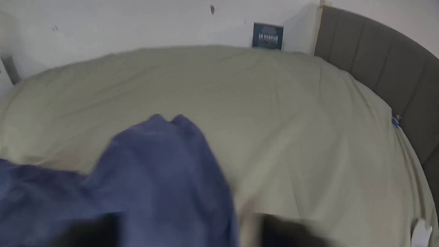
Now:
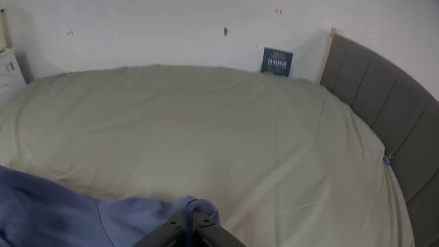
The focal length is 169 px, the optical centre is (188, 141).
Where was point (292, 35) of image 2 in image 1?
[281, 9]
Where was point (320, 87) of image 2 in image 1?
[315, 57]
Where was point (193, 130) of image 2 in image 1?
[185, 99]
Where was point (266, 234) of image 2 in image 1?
[285, 204]
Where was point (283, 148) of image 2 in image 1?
[288, 110]
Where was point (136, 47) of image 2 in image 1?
[121, 33]
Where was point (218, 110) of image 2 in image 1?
[211, 79]
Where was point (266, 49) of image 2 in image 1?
[255, 24]
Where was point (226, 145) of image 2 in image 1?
[223, 110]
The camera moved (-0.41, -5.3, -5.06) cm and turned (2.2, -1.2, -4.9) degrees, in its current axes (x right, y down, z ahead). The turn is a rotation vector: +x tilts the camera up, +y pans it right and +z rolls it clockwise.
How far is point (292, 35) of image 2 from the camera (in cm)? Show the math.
Match in image 1: (281, 9)
Lens distortion: too large to triangulate
Depth by eye ≈ 68.5 cm
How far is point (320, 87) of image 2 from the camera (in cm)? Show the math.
Match in image 1: (315, 57)
Lens distortion: too large to triangulate
Depth by eye ≈ 65.2 cm
